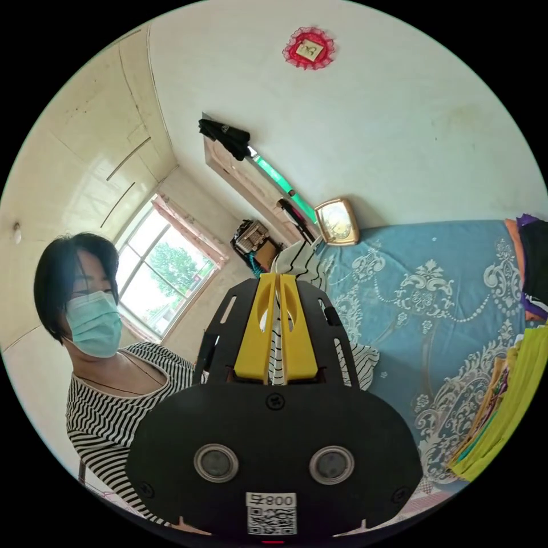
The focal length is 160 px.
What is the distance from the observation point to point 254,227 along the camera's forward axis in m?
2.720

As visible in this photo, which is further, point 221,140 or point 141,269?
point 141,269

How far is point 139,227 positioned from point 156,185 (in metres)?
1.121

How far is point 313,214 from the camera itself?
1.567m

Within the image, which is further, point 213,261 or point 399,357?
point 213,261

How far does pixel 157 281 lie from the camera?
10.975ft

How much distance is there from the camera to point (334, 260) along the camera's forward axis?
1262mm

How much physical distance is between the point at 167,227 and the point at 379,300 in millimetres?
4282

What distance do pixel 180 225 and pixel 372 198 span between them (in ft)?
11.755

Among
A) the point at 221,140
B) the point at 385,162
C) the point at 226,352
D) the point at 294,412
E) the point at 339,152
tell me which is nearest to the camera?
the point at 294,412

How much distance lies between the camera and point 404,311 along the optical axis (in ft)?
1.833

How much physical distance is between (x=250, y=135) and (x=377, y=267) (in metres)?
1.499

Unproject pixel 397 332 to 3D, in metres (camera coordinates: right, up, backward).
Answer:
(0.517, -0.228, -0.532)

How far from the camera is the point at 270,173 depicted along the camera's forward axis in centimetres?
141.5

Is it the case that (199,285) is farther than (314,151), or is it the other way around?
(199,285)

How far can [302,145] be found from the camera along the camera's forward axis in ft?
3.008

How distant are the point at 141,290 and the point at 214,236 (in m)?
2.388

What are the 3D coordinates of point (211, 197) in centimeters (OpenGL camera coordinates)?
(-145.0, 185.5, -326.8)

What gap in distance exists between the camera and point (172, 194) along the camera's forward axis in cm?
295.9

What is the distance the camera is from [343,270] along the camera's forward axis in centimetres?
110.6

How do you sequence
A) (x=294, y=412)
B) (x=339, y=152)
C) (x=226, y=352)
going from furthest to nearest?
(x=339, y=152) → (x=226, y=352) → (x=294, y=412)

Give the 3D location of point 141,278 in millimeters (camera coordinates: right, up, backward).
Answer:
(-3331, -19, -3208)

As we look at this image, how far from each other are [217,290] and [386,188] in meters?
3.531
